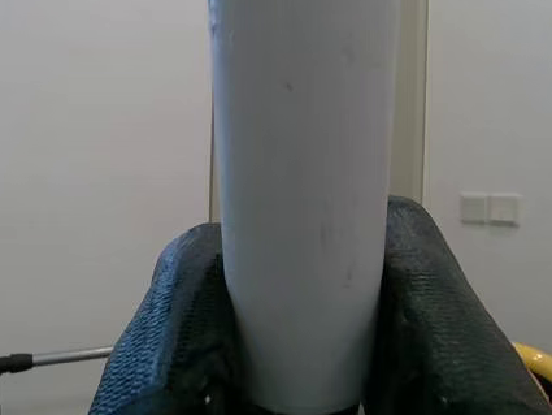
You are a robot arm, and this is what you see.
<question>What's the straight distance from the broom handle at [301, 125] over to the surface at [160, 334], in mm?</question>
<answer>Best guess: 30 mm.</answer>
<question>camera to the surface at [160, 334] distance pls
Report lengths in mm.</question>
<answer>The depth is 63 mm.</answer>
<question>Please tell me the depth of the surface at [461, 293] as seen from the camera. Report lengths in mm.</question>
<answer>About 69 mm from the camera.</answer>
<question>What distance is the broom handle at [301, 125] from the camera at, in mm?</question>
<answer>59 mm or so.</answer>
<question>How far off is the surface at [300, 329] from whoever took this picture, in mm?</question>
<answer>The depth is 68 mm.</answer>
